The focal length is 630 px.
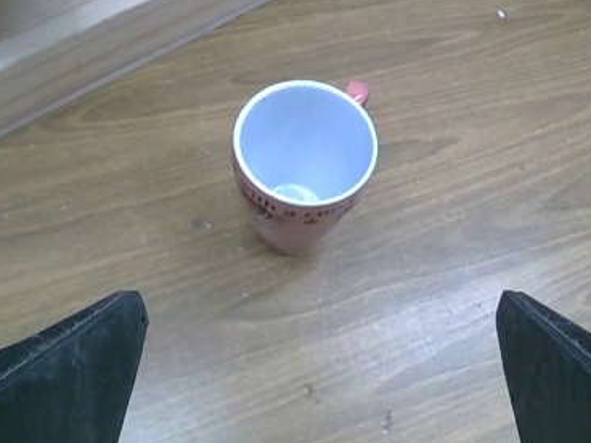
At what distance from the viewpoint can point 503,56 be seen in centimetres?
44.6

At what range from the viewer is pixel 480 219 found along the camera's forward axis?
1.277 feet

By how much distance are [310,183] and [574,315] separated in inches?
7.01

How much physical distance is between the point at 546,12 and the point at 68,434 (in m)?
0.470

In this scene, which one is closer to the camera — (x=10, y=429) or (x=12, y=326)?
(x=10, y=429)

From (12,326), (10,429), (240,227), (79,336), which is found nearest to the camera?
(10,429)

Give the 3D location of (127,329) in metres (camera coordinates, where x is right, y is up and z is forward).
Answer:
(-0.037, -0.024, 0.143)

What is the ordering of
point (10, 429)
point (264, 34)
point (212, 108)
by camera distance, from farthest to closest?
point (264, 34) → point (212, 108) → point (10, 429)

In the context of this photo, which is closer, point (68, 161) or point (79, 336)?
point (79, 336)

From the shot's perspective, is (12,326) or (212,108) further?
(212,108)

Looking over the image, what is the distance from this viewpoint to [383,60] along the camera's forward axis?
17.06 inches

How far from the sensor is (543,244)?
0.386m

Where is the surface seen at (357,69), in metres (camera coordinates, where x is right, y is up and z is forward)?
(0.043, 0.103, 0.428)

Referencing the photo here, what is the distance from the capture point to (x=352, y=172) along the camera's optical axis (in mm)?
314

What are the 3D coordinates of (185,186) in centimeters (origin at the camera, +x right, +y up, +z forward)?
(-6.4, 2.0, 37.8)

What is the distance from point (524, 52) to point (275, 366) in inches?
11.51

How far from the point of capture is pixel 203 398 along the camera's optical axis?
1.080ft

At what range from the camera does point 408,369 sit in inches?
13.57

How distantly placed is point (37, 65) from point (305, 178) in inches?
6.25

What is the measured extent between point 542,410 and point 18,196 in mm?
326

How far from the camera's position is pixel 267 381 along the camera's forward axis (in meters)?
0.335

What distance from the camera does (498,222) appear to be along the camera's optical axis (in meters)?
0.389

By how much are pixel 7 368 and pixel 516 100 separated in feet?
1.315
